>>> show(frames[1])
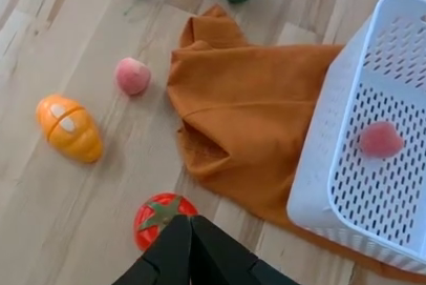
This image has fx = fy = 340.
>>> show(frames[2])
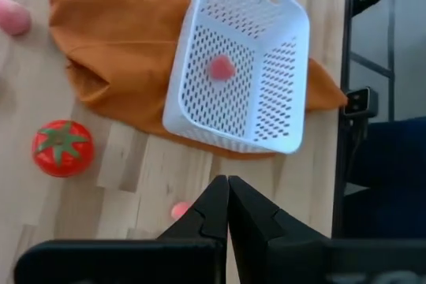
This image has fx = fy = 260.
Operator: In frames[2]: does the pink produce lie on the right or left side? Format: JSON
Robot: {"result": "left"}
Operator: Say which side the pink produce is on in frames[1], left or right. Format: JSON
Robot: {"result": "right"}
